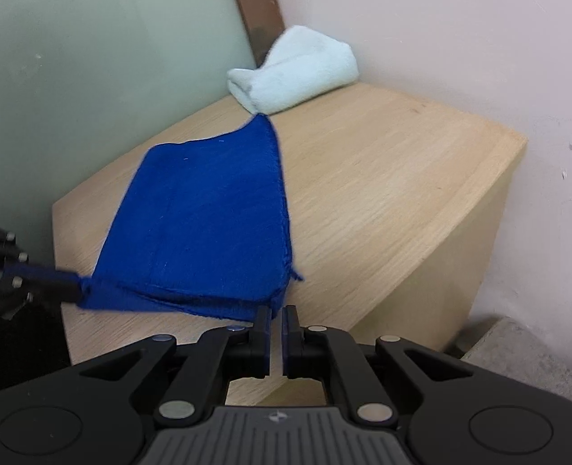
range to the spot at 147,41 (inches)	14.9
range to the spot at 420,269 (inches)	8.0
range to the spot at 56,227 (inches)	13.6
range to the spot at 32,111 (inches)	12.8
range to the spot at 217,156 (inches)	13.1
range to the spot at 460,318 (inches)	18.6
